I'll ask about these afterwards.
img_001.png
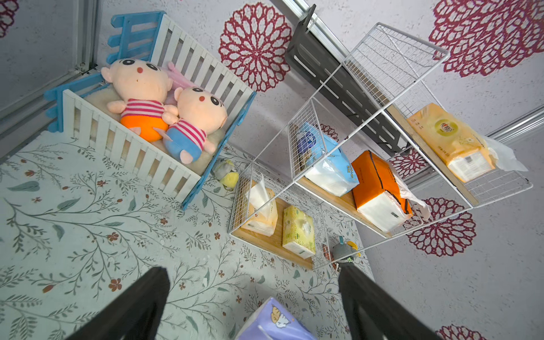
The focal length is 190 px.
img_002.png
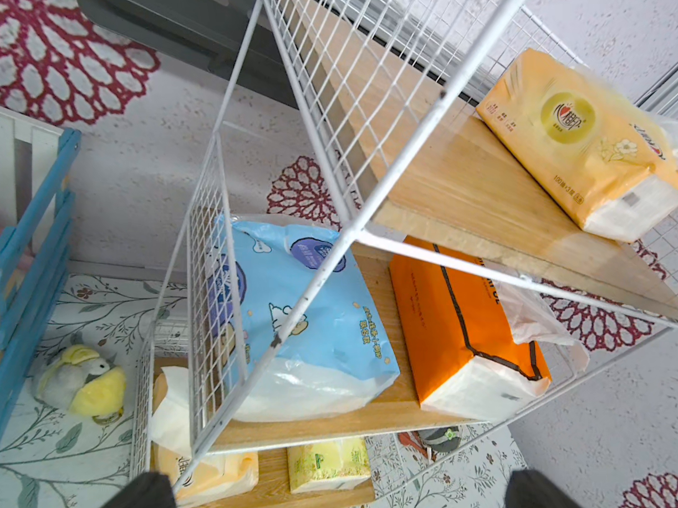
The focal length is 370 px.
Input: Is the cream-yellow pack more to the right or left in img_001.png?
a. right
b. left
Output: a
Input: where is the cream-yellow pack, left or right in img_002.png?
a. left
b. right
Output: b
